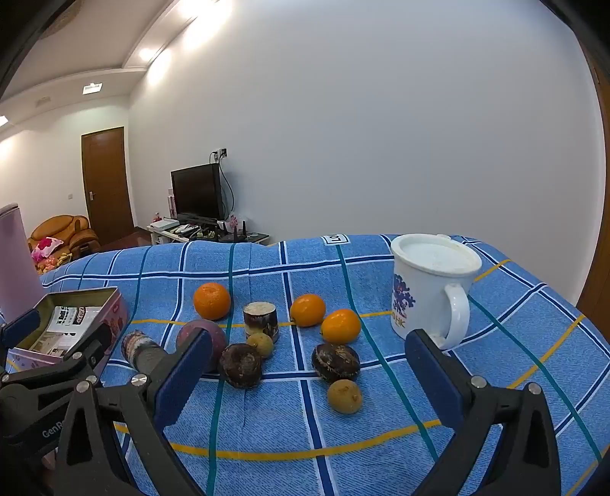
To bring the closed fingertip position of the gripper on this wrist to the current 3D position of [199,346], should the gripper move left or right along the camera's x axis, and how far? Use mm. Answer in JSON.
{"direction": "left", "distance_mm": 48}

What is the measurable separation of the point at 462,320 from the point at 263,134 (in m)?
1.556

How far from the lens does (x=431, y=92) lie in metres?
0.760

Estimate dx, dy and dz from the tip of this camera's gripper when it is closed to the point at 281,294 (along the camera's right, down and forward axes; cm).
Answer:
(-3.5, 0.4, 17.1)

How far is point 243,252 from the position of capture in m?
0.329

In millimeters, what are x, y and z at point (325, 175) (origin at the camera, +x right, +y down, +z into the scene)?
(97, -487, 1244)

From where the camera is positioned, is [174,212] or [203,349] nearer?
[203,349]

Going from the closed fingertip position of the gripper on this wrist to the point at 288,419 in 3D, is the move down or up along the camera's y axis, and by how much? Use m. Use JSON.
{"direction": "down", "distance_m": 0.085}

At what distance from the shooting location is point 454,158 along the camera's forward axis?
0.839m

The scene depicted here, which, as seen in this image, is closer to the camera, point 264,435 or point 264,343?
point 264,435

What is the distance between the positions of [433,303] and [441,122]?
1038 mm

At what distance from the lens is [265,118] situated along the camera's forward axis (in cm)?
130.8

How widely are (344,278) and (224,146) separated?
5.686 ft

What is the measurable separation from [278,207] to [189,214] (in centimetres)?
99.5

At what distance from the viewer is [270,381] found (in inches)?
7.43

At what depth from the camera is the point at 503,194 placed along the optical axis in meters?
0.752

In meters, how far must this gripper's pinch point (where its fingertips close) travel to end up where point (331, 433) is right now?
0.091

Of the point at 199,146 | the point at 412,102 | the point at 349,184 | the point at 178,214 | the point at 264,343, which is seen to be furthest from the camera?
the point at 178,214

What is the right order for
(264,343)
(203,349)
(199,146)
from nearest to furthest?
1. (203,349)
2. (264,343)
3. (199,146)

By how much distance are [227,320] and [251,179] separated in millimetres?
1474

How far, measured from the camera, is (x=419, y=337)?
89 mm

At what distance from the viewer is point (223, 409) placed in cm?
15.7

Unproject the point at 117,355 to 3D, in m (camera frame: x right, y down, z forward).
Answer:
(-0.226, 0.109, 0.194)

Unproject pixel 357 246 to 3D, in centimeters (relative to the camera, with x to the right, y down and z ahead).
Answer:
(7.1, -2.4, 33.2)

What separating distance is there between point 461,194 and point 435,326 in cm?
96.8

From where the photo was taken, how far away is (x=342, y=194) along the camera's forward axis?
1228mm

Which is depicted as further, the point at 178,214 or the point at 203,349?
the point at 178,214
